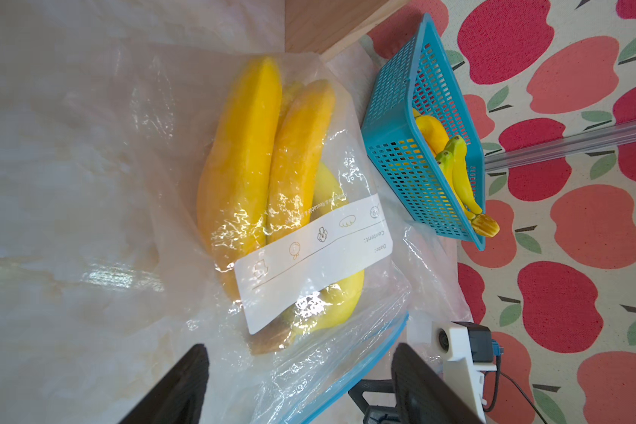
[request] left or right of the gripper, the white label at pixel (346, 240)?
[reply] right
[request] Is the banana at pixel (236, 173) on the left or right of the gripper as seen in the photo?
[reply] left
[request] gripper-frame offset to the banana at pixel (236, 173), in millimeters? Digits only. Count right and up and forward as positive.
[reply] (-40, 40, 81)
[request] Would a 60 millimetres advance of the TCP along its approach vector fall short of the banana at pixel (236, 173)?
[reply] Yes.
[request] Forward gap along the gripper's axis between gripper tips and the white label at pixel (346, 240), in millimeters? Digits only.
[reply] 100
